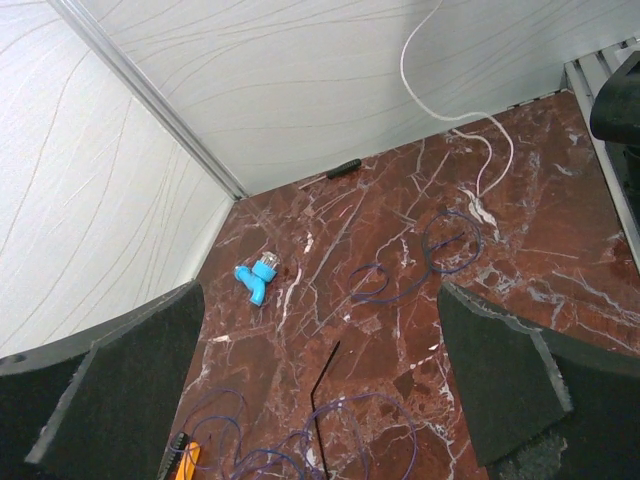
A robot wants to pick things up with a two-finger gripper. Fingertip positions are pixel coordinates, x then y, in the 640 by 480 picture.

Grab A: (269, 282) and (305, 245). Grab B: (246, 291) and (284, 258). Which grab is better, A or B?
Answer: B

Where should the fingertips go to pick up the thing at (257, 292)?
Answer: [[246, 294], [282, 257]]

